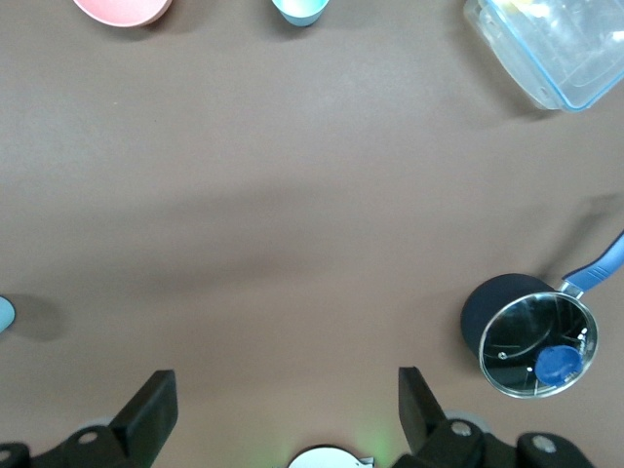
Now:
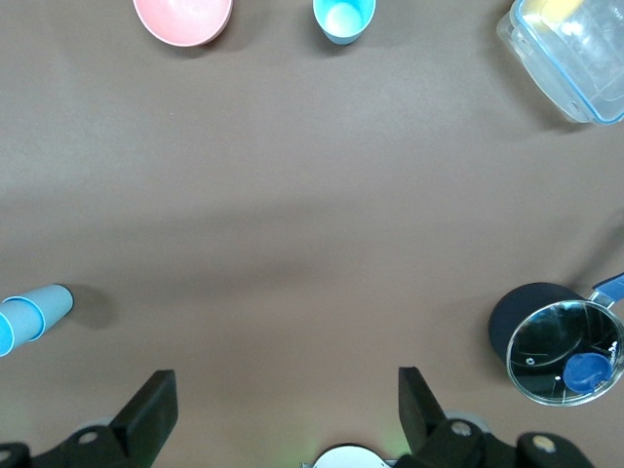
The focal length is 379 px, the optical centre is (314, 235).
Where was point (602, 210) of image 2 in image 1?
[570, 198]
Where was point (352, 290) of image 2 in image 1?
[320, 288]
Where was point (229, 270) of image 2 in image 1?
[188, 272]
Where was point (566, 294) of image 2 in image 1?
[538, 286]
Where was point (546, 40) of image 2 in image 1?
[515, 22]
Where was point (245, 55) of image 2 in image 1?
[194, 37]
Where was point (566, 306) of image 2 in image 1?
[538, 298]
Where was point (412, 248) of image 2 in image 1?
[382, 242]
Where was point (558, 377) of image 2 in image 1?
[529, 369]
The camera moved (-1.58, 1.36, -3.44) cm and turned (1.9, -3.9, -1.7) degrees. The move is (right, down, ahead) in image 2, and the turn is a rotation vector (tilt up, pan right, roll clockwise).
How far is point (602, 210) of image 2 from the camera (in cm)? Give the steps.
Same point in image 1: (570, 198)
Lens distortion: small
Corrected for the turn = (570, 198) rotated by (-1.9, 3.9, 1.7) degrees = (610, 217)
Shift in x = 610 − 602 = 8 px, too small to triangulate
Depth by eye ≈ 56.7 cm
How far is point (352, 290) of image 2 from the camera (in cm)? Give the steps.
Same point in image 1: (320, 288)
Lens distortion: small
Corrected for the turn = (320, 288) rotated by (-1.9, 3.9, 1.7) degrees = (344, 302)
Shift in y = 302 − 290 = 12 px
Pixels from centre = 302 − 235 = 67 px
Depth = (focal length × move down − pixels from centre × move ahead) / shift = (379 × 1.36 − 67 × (-3.44)) / 12 = (515.44 − (-230.48)) / 12 = 745.92 / 12 = 62.2 cm
